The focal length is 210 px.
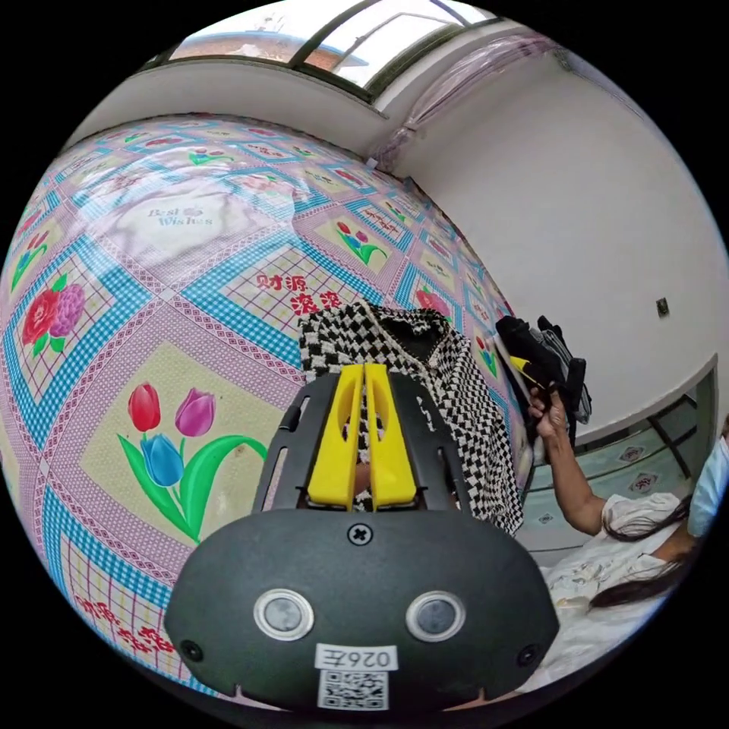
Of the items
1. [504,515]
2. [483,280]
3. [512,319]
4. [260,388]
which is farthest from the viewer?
[483,280]

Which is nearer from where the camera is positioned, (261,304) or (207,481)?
(207,481)

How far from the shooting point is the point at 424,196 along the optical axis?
3.864 feet

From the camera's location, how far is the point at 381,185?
0.831 meters

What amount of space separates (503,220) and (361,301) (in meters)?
1.288

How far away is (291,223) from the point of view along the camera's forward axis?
1.149 feet

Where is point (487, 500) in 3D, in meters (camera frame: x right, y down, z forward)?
(0.208, 0.224, 0.303)

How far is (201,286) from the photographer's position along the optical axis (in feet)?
0.685

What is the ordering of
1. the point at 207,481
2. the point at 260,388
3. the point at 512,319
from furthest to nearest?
the point at 512,319
the point at 260,388
the point at 207,481

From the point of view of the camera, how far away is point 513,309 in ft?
3.556

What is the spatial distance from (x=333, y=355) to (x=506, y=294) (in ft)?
4.247

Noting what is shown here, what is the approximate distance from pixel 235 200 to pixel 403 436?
502 mm

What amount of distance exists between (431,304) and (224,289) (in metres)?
0.481

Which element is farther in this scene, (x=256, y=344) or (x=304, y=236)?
(x=304, y=236)

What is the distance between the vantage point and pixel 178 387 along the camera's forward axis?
6.37 inches

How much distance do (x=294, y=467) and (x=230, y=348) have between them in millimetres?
201

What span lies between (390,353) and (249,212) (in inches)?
14.96

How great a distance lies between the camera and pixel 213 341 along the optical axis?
200 millimetres

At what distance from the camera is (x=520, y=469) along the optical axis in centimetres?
54.1

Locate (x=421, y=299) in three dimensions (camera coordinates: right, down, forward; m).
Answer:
(0.132, -0.187, 0.516)

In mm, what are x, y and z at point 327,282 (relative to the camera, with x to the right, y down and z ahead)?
(-71, -154, 343)

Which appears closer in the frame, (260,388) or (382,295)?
(260,388)

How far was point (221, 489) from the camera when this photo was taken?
153mm
